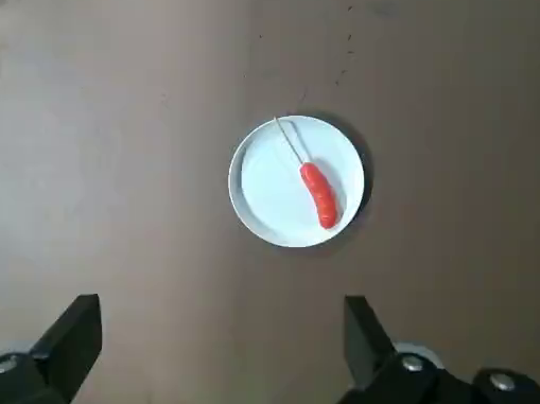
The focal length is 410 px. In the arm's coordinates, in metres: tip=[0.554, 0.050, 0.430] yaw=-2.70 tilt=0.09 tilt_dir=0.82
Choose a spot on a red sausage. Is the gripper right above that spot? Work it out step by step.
Red sausage: pixel (315, 180)
Going straight down, the gripper lands at: (267, 150)
Error right in the image ≈ 0.065 m
Error up in the image ≈ -0.038 m
Image right, in the arm's axes = (cos(yaw), sin(yaw)) = (cos(-2.70), sin(-2.70)) = (-0.904, -0.427)
Image up, in the arm's axes = (-sin(yaw), cos(yaw)) = (0.427, -0.904)
Move = error right × image right + error up × image up = 0.065 × (-0.904, -0.427) + (-0.038) × (0.427, -0.904) = (-0.075, 0.007) m
Target = tip + move = (0.554, 0.050) + (-0.075, 0.007) = (0.479, 0.057) m
Length of the move = √((-0.075)² + 0.007²) = 0.075 m
Lined up (within 0.02 m)? 0.075 ≥ 0.02, so no
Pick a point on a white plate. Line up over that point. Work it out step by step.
White plate: pixel (271, 198)
Going straight down, the gripper lands at: (267, 150)
Error right in the image ≈ 0.005 m
Error up in the image ≈ -0.070 m
Image right, in the arm's axes = (cos(yaw), sin(yaw)) = (cos(-2.70), sin(-2.70)) = (-0.904, -0.427)
Image up, in the arm's axes = (-sin(yaw), cos(yaw)) = (0.427, -0.904)
Move = error right × image right + error up × image up = 0.005 × (-0.904, -0.427) + (-0.070) × (0.427, -0.904) = (-0.034, 0.061) m
Target = tip + move = (0.554, 0.050) + (-0.034, 0.061) = (0.520, 0.111) m
Length of the move = √((-0.034)² + 0.061²) = 0.070 m
Lined up already (within 0.02 m)? 0.070 ≥ 0.02, so no
